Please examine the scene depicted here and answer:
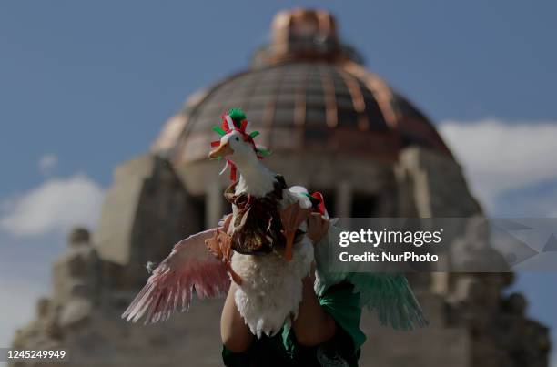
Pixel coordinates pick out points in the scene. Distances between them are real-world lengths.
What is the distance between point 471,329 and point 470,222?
472cm

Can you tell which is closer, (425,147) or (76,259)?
(76,259)

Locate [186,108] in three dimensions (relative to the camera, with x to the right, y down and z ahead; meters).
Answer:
(-2.72, -2.20, 39.38)

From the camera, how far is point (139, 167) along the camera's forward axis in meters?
35.2

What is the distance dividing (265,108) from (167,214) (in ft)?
13.8

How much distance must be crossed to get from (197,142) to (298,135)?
2.78 metres

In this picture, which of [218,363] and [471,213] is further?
[471,213]

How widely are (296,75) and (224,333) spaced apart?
30936 millimetres

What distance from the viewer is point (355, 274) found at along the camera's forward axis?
343 inches

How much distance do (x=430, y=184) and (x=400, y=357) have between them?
9.59 meters

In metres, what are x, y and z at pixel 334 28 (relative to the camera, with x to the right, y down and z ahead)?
(1.86, -5.14, 44.50)

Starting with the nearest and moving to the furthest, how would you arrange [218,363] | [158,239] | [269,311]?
[269,311], [218,363], [158,239]

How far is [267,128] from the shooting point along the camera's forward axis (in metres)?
36.3

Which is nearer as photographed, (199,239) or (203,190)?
(199,239)

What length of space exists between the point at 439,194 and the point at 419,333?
29.4 ft

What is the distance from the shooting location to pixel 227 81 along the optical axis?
132 feet

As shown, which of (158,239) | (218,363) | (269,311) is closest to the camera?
(269,311)

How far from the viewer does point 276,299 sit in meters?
8.23

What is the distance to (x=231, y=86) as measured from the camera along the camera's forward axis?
39094 millimetres

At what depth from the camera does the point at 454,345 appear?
2661 centimetres

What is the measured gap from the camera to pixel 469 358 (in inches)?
1046

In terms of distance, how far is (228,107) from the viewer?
37031mm

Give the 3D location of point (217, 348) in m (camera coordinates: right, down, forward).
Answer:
(-1.21, 3.25, 26.39)
